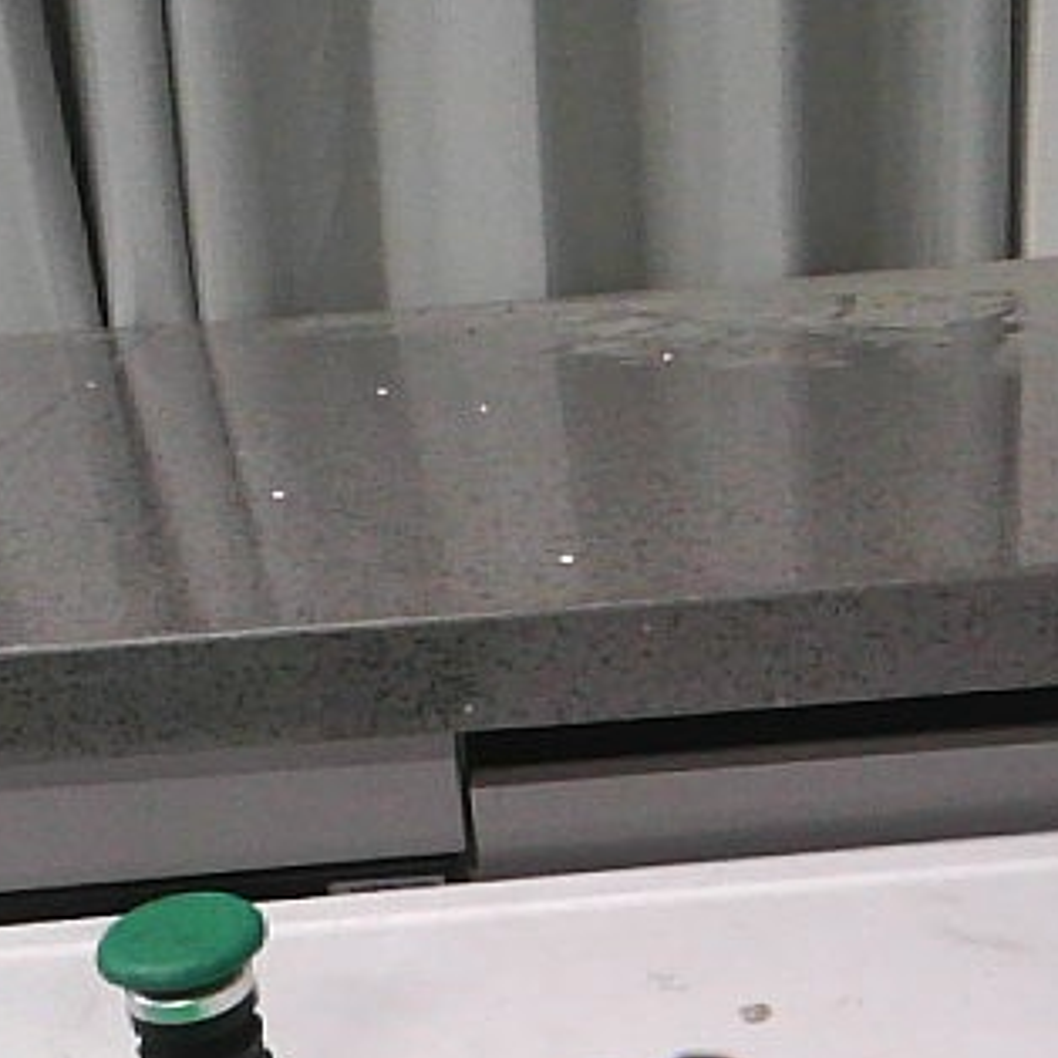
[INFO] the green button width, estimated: 3.7 cm
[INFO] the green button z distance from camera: 38.4 cm
